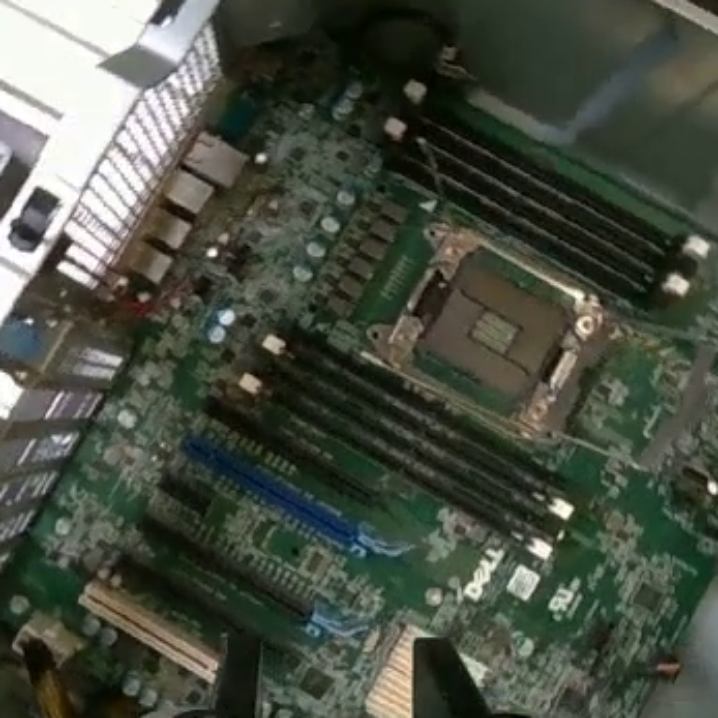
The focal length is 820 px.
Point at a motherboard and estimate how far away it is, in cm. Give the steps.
Pixel: (450, 390)
Edges: (117, 313), (705, 584)
Apparent span = sqrt((705 - 117)^2 + (584 - 313)^2) = 647 px
True span: about 29.5 cm
Distance from the camera = focal length * true span / apparent span = 820 * 29.5 / 647 = 37.4 cm
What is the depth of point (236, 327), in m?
0.387
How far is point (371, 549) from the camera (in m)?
0.376
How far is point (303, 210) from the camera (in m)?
0.390
